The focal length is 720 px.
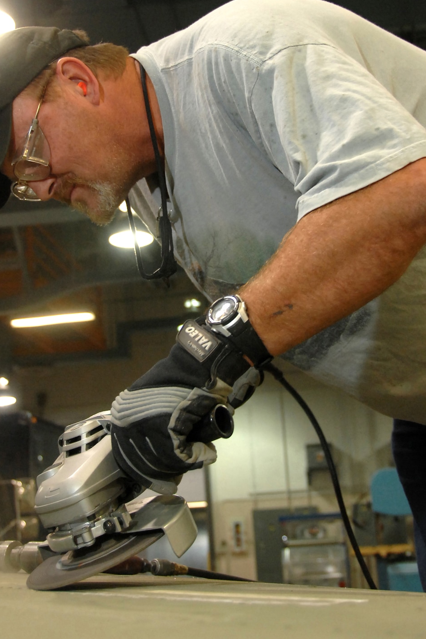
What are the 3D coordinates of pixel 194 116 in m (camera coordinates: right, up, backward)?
(-0.03, 0.35, -1.23)

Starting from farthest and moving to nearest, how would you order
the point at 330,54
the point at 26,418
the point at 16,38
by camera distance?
the point at 26,418
the point at 16,38
the point at 330,54

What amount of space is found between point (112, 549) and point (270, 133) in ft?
2.21

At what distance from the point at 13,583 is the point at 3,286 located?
8.76 metres

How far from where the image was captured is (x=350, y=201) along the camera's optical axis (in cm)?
88

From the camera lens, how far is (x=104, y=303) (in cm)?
1312

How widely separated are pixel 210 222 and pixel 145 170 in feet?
0.74

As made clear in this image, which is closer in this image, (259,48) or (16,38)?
(259,48)

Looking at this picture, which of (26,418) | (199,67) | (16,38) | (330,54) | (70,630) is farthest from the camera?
(26,418)

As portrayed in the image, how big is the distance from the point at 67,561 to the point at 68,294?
802 cm

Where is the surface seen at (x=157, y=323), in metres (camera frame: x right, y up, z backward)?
(-0.95, -0.06, -12.24)

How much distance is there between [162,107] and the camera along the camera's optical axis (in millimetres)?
1276

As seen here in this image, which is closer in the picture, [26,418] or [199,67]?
[199,67]

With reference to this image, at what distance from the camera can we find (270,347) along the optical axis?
38.3 inches

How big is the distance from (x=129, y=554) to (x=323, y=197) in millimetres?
612

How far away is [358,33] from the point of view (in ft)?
3.89

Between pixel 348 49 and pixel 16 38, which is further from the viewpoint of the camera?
pixel 16 38

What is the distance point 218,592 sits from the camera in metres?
0.91

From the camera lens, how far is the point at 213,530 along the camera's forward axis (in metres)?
12.2

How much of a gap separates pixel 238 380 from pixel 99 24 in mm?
3827

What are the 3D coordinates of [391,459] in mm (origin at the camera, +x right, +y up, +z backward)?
(2833, -2237, -11673)

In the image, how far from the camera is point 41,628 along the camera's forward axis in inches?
25.2

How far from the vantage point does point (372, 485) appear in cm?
607
